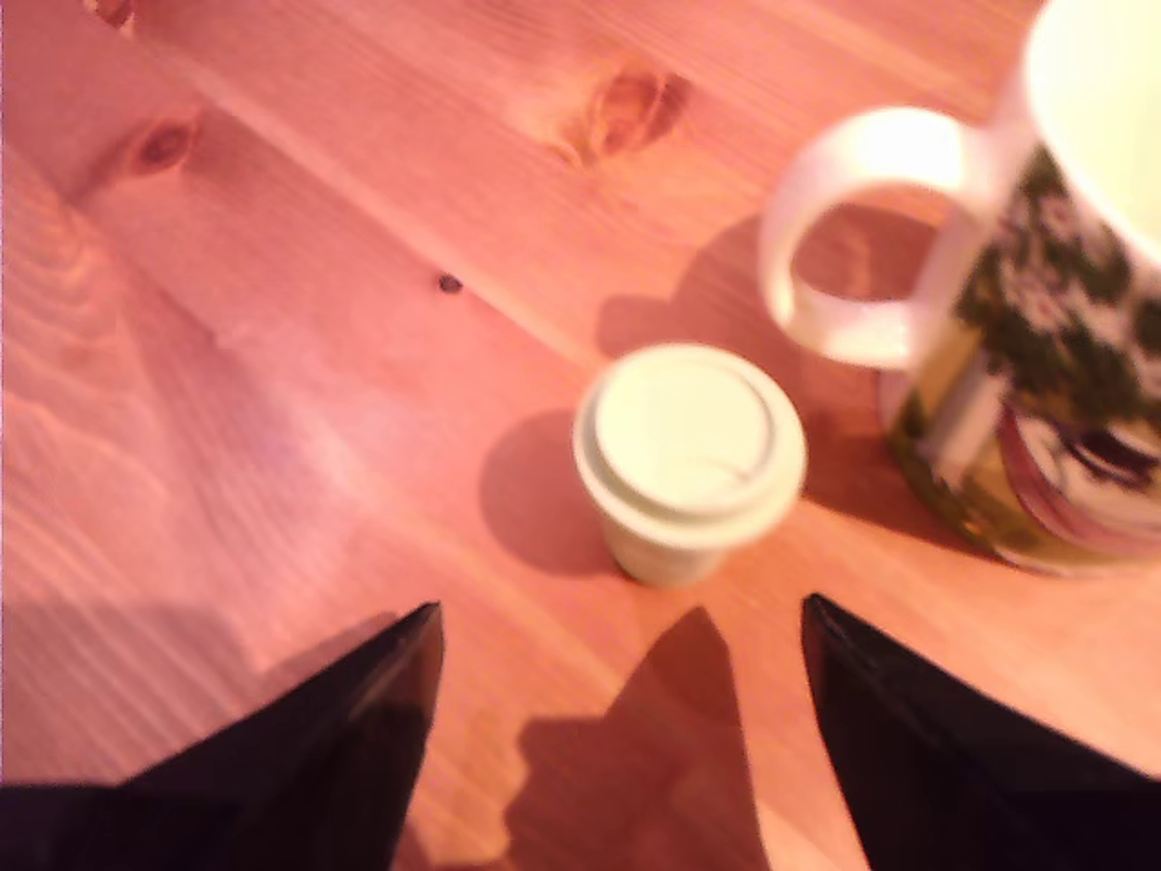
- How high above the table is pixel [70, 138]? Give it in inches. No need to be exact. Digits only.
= 0
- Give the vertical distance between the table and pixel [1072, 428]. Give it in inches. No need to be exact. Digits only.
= 2
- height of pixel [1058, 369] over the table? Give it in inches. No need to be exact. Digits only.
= 2
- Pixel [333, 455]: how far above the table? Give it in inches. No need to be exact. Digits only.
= 0
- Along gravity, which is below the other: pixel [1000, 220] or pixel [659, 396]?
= pixel [659, 396]
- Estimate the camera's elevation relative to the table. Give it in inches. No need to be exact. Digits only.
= 6
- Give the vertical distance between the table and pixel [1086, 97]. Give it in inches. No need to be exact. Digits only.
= 2
